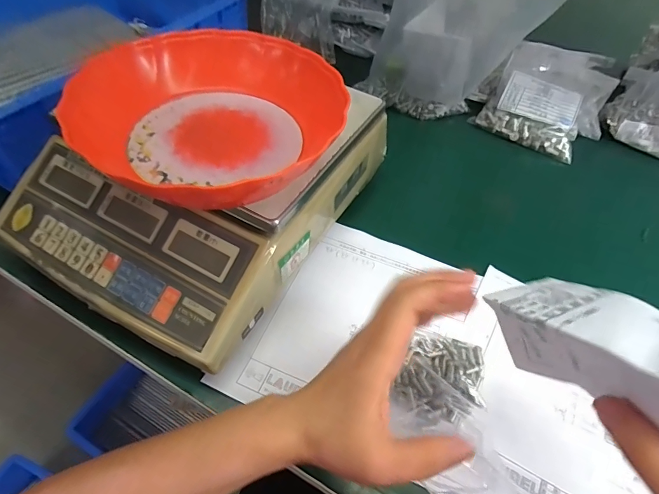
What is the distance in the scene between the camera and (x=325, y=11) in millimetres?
635

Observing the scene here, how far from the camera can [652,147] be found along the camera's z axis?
0.555m

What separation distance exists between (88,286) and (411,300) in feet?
0.865

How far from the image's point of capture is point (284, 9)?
645 mm

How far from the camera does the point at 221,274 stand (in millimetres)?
314

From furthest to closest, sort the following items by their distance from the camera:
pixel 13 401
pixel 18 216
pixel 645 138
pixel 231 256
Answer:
1. pixel 13 401
2. pixel 645 138
3. pixel 18 216
4. pixel 231 256

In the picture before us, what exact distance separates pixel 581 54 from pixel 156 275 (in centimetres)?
67.7

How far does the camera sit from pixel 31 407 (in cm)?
108.1

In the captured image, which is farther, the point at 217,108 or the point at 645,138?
the point at 645,138

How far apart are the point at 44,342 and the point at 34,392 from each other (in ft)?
0.453

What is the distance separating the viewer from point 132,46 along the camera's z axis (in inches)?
13.08

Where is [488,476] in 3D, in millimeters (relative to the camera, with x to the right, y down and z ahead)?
(116, 169, 301)

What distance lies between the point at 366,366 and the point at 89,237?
0.261 metres

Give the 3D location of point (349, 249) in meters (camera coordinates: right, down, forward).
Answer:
(0.021, 0.002, 0.431)

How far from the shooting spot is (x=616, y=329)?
0.198 meters

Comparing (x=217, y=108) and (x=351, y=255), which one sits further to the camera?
(x=351, y=255)

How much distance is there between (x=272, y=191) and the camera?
0.305 m

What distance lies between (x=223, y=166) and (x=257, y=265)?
0.284 ft

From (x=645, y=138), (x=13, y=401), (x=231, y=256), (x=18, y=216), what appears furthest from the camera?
(x=13, y=401)

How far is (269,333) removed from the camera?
1.203 ft

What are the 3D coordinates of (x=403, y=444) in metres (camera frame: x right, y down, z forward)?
(0.038, 0.103, 0.212)

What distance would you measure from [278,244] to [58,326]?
109.2 cm

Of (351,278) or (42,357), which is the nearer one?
(351,278)
